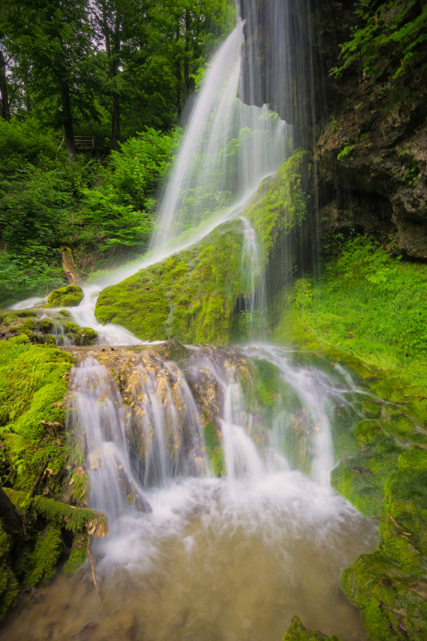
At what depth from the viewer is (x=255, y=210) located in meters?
7.92

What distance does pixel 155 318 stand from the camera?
6.80 metres

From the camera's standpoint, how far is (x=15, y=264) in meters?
9.45

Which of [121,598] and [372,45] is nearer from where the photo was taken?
[121,598]

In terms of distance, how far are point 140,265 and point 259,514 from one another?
9495 mm

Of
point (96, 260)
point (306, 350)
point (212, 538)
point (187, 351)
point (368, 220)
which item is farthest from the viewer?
point (96, 260)

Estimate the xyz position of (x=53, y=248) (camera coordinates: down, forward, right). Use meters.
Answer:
(-3.00, 10.83, -6.70)

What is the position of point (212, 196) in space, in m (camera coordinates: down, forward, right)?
(-6.19, 12.95, -0.04)

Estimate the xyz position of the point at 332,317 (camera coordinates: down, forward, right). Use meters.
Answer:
(-0.07, 6.29, 2.88)

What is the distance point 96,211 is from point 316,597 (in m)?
13.5

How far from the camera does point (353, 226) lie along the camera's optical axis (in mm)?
7441

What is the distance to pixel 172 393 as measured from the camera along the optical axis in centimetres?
390

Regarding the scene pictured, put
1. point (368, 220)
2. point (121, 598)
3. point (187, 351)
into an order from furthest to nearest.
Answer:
point (368, 220) → point (187, 351) → point (121, 598)

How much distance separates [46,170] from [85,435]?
16.2 metres

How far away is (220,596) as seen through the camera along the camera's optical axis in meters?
2.16

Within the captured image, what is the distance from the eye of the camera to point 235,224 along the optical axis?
7.84m

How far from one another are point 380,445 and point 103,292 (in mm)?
7119

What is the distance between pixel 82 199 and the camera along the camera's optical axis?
12484mm

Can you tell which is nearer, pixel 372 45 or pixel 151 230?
pixel 372 45

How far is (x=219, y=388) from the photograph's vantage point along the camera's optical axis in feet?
14.1

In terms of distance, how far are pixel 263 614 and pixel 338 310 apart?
583 cm

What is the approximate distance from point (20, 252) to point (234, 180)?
10054 mm
